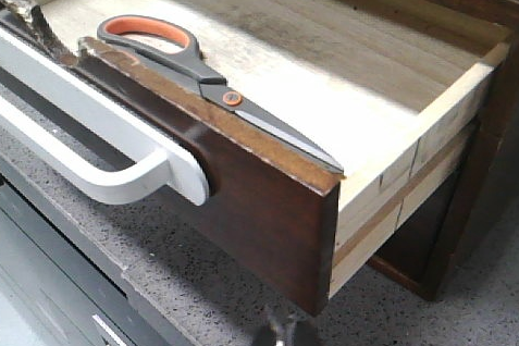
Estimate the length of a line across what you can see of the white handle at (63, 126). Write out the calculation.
Physical size: about 3.9 cm
Edge pixels: (42, 159), (90, 87)
Size in the image = sqrt((90 - 42)^2 + (159 - 87)^2) = 87 px
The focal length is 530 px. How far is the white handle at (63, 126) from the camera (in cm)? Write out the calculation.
Depth = focal length * physical size / size in the image = 530 * 3.9 / 87 = 23.8 cm
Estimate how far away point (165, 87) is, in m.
0.21
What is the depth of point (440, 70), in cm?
33.1
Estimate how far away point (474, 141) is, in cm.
26.3
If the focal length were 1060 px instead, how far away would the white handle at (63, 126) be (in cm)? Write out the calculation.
Depth = focal length * physical size / size in the image = 1060 * 3.9 / 87 = 47.5 cm
